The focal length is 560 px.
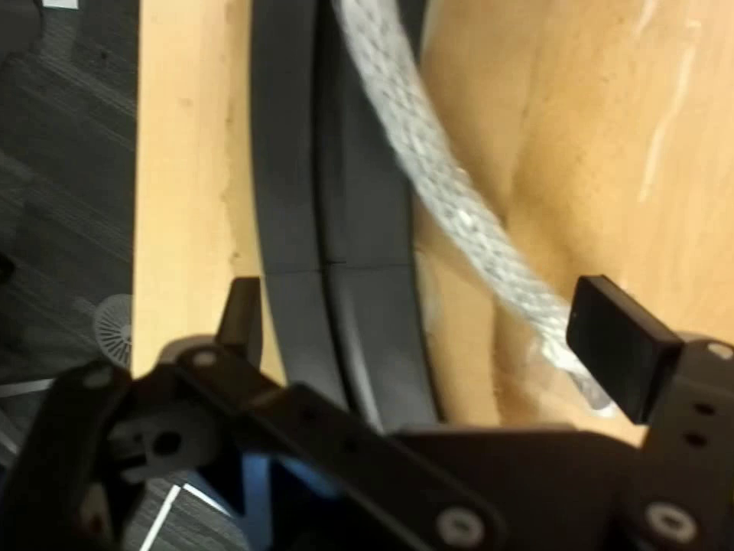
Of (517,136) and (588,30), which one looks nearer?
(517,136)

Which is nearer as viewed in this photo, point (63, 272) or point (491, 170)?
point (491, 170)

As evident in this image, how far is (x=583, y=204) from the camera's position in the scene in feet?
0.930

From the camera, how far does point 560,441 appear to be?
96 millimetres

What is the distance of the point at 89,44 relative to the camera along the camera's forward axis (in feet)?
4.037

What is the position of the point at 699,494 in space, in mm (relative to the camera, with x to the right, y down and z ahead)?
(42, 28, 75)

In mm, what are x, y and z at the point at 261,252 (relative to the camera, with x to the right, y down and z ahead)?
(-45, -10, 237)

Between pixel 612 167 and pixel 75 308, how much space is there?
1.512 metres

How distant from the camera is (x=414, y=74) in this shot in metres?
0.204

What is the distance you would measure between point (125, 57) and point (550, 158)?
1.215 m

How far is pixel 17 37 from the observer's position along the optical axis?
120.1 centimetres

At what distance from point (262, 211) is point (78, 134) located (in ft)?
4.250

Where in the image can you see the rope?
(445, 184)

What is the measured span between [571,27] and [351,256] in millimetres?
145

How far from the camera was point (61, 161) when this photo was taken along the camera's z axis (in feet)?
4.395

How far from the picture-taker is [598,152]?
10.82 inches

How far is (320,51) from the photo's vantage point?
0.209 m

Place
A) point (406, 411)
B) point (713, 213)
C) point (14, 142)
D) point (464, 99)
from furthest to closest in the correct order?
1. point (14, 142)
2. point (713, 213)
3. point (406, 411)
4. point (464, 99)
